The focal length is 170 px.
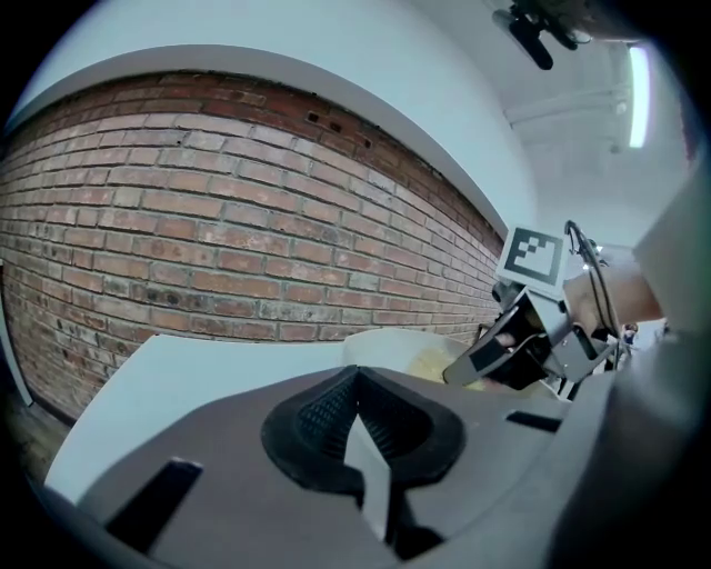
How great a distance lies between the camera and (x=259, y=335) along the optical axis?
1.402 feet

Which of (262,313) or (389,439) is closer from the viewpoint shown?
(389,439)

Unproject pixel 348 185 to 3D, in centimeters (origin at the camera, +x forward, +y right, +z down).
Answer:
(48.2, -2.3, -31.4)

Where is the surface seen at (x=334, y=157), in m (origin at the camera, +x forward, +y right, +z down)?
(0.446, -0.064, -0.397)

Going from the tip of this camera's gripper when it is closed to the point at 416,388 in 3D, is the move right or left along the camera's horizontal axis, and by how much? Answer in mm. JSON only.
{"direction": "right", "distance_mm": 21}

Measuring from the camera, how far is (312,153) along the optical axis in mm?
414

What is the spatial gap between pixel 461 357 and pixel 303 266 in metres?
0.422

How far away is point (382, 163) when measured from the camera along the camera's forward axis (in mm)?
525

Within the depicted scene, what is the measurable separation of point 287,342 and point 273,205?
1.291 feet

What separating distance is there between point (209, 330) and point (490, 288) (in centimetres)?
171.6

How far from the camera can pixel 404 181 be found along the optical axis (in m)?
0.584

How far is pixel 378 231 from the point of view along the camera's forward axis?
0.561 meters

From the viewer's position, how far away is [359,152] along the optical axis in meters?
0.479

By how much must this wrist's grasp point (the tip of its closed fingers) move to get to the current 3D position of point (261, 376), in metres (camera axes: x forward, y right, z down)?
(0.145, -0.175, 0.109)

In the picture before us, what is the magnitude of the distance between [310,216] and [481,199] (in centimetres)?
86.4

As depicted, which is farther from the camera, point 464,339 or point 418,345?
point 464,339

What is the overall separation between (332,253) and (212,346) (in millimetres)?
384

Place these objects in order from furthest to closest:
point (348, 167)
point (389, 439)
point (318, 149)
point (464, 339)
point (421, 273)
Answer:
point (464, 339)
point (421, 273)
point (348, 167)
point (318, 149)
point (389, 439)

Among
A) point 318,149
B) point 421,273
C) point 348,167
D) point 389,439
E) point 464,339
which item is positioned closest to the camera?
point 389,439

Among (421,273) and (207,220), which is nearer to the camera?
(207,220)

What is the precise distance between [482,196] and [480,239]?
372 mm

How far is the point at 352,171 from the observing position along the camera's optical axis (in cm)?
48.1

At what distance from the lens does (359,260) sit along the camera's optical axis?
21.39 inches

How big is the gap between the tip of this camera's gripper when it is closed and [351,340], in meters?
0.168

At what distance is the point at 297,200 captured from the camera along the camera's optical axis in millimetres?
422

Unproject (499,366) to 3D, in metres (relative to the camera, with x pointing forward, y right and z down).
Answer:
(0.136, 0.153, 0.087)

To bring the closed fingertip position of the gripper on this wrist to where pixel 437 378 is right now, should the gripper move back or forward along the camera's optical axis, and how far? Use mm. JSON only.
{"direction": "forward", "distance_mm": 61}
